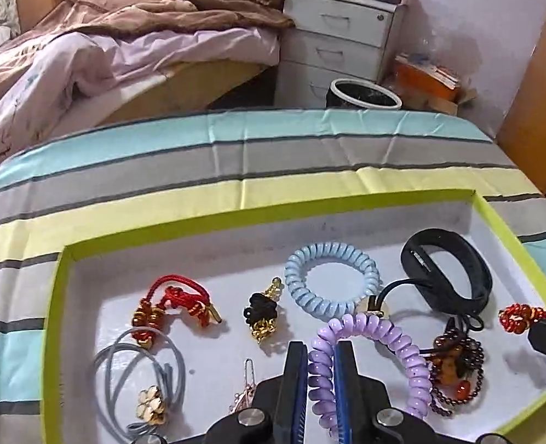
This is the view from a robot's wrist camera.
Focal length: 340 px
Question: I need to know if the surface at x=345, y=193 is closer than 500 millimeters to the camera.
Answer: yes

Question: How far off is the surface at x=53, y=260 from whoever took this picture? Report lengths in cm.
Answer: around 19 centimeters

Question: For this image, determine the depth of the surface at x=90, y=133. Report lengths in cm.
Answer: around 30 centimeters

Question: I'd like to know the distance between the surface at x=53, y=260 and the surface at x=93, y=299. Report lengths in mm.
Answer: around 54 millimeters

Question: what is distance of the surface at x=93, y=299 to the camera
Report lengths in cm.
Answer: around 17 centimeters

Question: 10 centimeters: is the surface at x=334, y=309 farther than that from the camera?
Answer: yes

